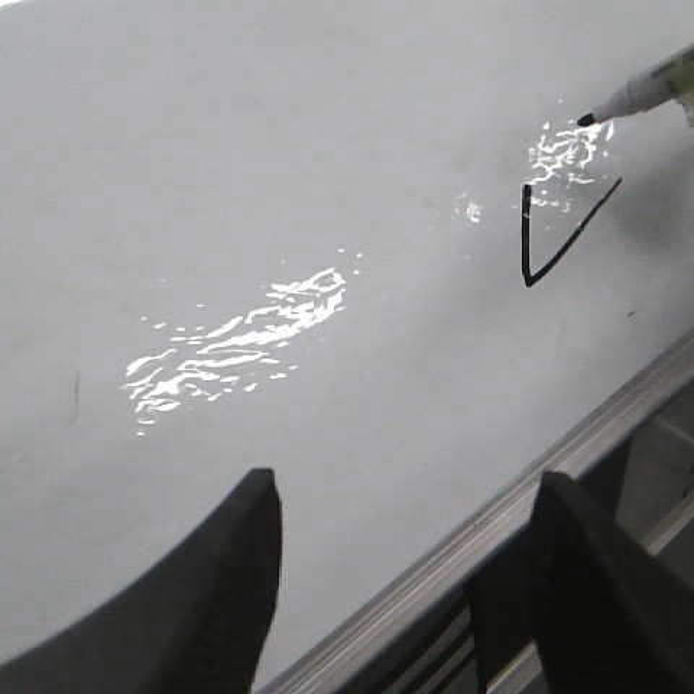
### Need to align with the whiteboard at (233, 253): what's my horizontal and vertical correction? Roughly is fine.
left 62 mm, up 1 mm

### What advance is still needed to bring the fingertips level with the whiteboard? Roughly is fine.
161 mm

